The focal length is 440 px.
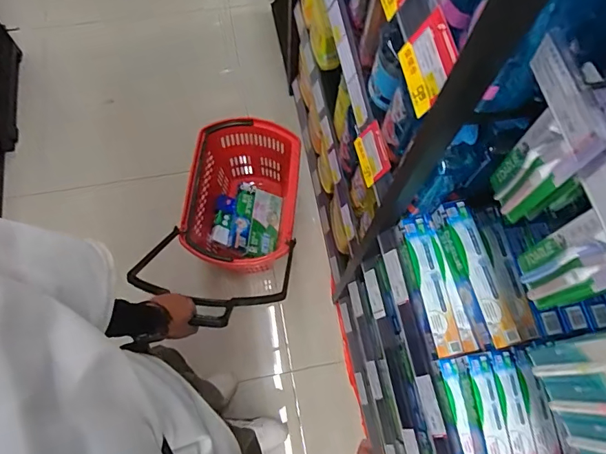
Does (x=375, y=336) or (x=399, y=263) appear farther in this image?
(x=375, y=336)

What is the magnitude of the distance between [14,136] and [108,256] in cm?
146.2

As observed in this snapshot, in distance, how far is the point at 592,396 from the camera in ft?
1.494

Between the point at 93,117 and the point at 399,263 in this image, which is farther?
the point at 93,117

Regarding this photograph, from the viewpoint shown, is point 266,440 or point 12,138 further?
point 12,138

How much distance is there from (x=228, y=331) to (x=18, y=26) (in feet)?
4.498

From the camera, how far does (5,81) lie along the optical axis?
64.77 inches

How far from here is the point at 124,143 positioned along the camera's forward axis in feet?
6.115

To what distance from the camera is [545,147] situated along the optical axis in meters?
0.453

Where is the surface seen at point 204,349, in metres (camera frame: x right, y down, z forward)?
(-0.306, 0.379, 1.367)

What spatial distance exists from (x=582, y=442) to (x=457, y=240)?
31.1 cm

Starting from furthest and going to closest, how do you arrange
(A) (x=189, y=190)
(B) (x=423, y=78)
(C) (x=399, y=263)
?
(A) (x=189, y=190) > (C) (x=399, y=263) > (B) (x=423, y=78)

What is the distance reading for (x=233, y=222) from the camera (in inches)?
55.16

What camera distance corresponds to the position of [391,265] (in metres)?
0.799

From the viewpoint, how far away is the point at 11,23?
1.619 metres

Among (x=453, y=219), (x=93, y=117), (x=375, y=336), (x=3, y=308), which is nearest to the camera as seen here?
(x=3, y=308)

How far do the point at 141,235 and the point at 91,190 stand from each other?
9.84 inches

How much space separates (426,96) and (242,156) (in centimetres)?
106.8

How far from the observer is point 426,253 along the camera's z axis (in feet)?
2.437

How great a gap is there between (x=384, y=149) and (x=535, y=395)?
45.2 centimetres

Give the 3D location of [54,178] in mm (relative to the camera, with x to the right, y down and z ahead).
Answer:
(-993, -194, 1767)

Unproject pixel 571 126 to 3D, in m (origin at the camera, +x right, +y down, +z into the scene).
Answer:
(0.217, -0.081, 0.355)

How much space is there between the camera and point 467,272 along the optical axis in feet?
2.241
